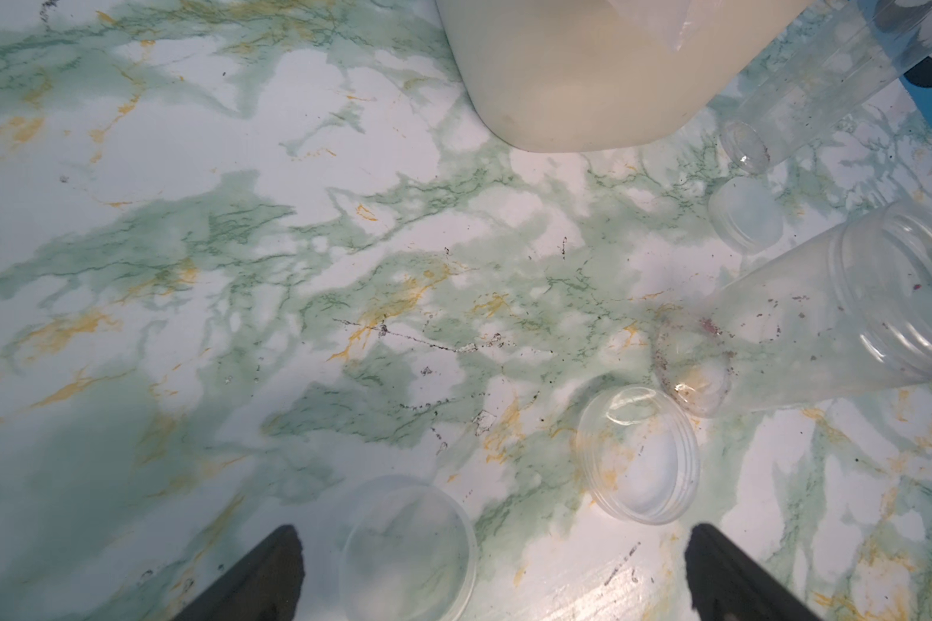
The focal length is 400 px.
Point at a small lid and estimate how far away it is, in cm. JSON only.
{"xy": [746, 215], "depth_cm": 29.7}
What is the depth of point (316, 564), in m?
0.160
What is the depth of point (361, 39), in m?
0.249
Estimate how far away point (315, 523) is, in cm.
16.4
